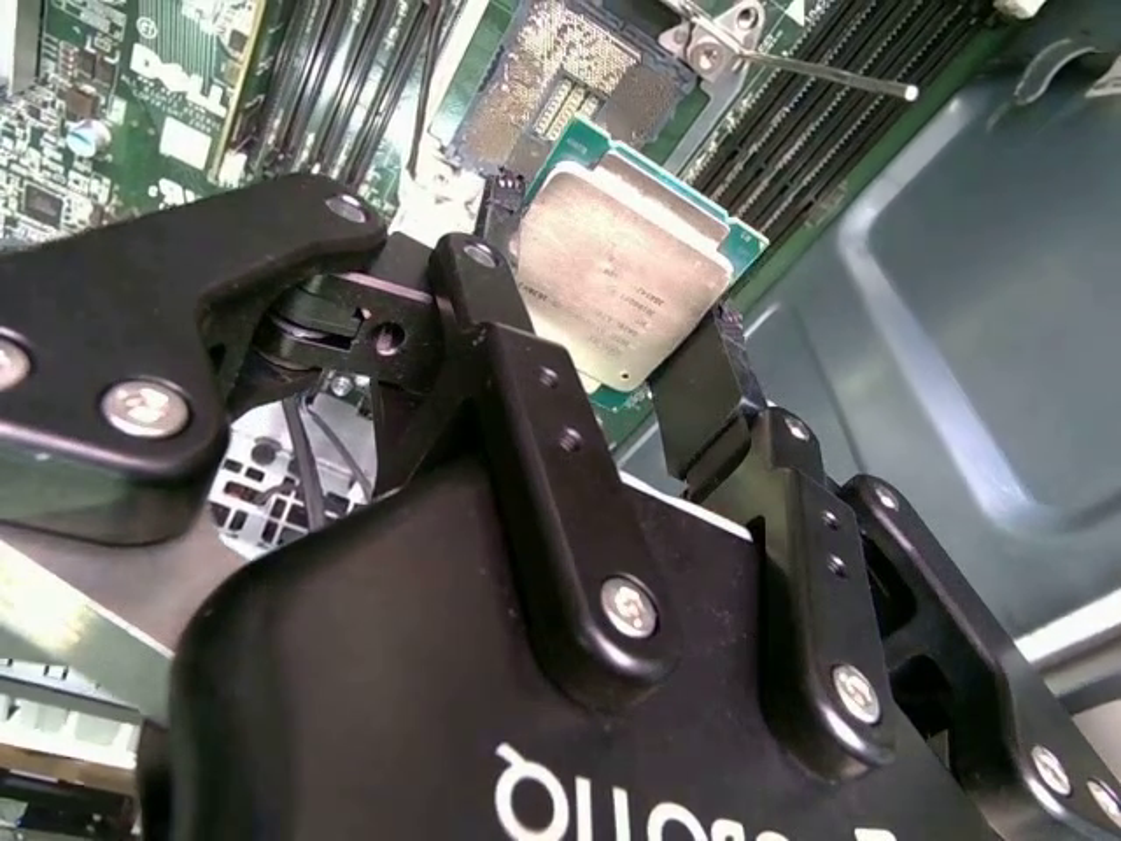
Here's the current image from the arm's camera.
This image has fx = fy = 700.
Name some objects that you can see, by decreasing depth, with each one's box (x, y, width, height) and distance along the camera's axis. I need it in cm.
black RAM slot: [720, 0, 201, 207]; 20.7 cm
black RAM slot: [734, 4, 228, 220]; 20.6 cm
green motherboard: [0, 0, 1007, 307]; 20.3 cm
black RAM slot: [280, 2, 70, 156]; 19.7 cm
black RAM slot: [342, 4, 91, 183]; 19.6 cm
black RAM slot: [294, 0, 90, 172]; 19.1 cm
black RAM slot: [314, 0, 82, 172]; 18.9 cm
black RAM slot: [252, 0, 81, 172]; 18.4 cm

